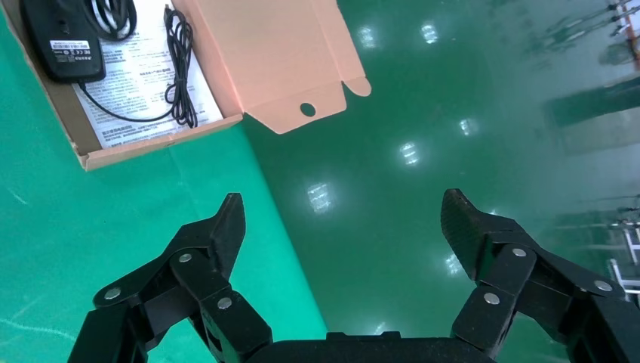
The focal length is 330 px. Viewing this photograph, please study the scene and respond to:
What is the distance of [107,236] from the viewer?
1.122 ft

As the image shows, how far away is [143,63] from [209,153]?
130 millimetres

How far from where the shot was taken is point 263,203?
46.1cm

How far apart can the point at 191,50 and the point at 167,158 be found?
14.9 cm

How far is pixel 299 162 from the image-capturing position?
20.28 inches

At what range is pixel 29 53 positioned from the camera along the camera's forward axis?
1.071ft

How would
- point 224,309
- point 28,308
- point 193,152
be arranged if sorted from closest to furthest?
point 224,309, point 28,308, point 193,152

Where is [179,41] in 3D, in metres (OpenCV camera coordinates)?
(-0.182, -0.182, 0.416)

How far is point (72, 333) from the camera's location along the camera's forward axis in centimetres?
31.1

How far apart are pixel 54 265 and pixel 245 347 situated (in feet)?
1.122

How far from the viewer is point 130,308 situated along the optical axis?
3.39 inches

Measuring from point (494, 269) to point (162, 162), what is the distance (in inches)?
15.05

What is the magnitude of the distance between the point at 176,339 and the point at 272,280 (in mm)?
134

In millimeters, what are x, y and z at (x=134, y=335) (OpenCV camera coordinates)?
(-49, 39, 85)

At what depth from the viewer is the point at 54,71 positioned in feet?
1.064

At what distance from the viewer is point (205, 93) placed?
17.03 inches

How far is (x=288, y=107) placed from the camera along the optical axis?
43.0cm

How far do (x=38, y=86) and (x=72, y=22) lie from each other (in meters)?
0.076

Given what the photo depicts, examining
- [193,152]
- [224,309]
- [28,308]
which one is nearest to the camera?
[224,309]

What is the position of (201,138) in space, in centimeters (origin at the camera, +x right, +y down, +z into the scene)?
(-15.5, -6.0, 42.3)

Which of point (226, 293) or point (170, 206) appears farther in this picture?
point (170, 206)

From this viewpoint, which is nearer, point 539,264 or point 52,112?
point 539,264
